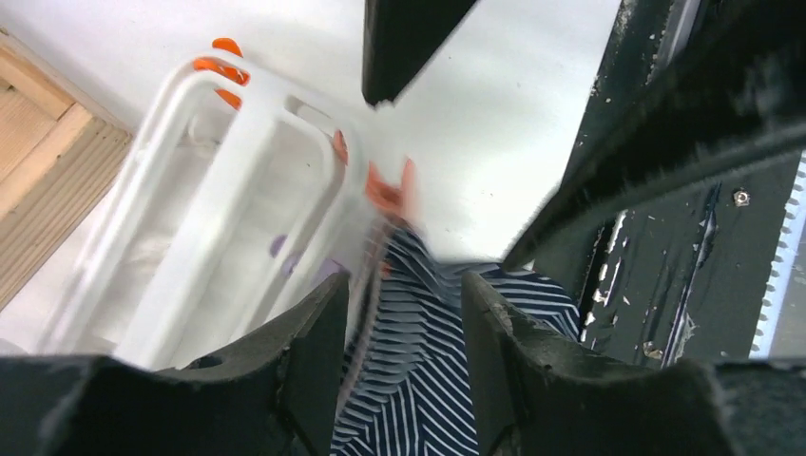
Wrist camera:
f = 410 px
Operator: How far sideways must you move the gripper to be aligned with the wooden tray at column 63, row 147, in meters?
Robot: Left 0.196 m
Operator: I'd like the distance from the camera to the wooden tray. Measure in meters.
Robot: 0.233 m
